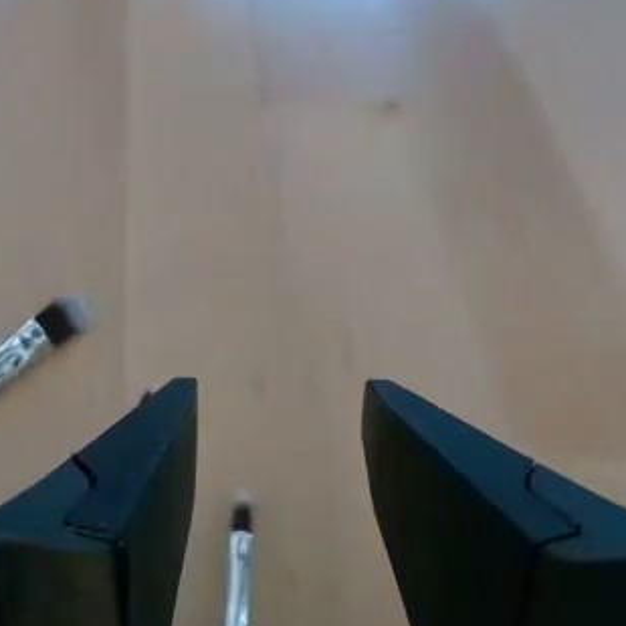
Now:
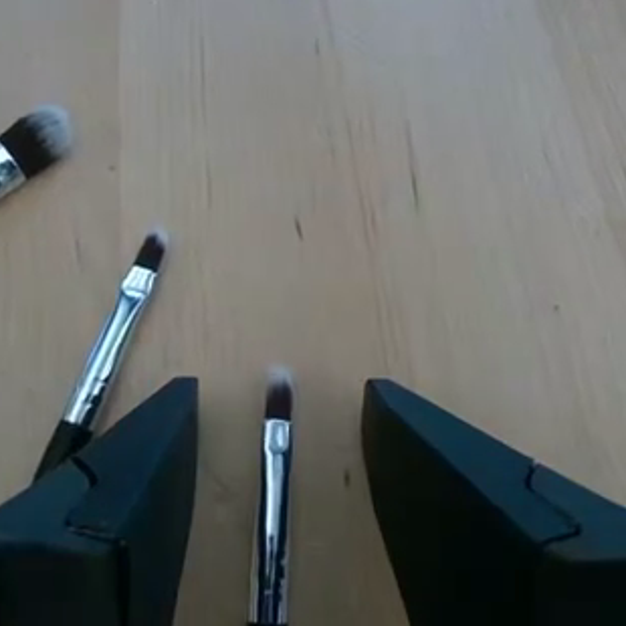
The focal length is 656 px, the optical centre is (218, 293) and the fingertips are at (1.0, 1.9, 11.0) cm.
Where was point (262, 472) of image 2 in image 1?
[228, 572]
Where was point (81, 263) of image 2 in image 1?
[92, 415]
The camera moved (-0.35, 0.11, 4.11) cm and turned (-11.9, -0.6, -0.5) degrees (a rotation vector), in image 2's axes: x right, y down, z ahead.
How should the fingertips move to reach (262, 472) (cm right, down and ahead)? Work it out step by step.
In image 1: (228, 572)
Lens distortion: small
With the camera's turn undone = (228, 572) rotated by (11.9, 0.6, 0.5) degrees = (232, 422)
Disparity in y = 422 - 472 = -50 px
Pixels from centre = 422 - 293 = 129 px
Depth = (focal length * move down - pixels from centre * move ahead) / disparity = (656 * 0.11 - 129 * 4.11) / (-50) = (72.16 - 530.19) / (-50) = -458.03 / (-50) = 9.2 cm
Right of the camera = (x - centre x) * depth / focal length = (262 - 218) * 9.2 / 656 = 0.6 cm
Down from the camera = (y - centre y) * depth / focal length = (472 - 293) * 9.2 / 656 = 2.5 cm
From the fingertips = (right, down, depth) - fingertips = (0.6, 2.5, 9.2) - (1.0, 1.9, 11.0) = (-0.4, 0.6, -1.8) cm
Would closing now pinch that exact spot? yes
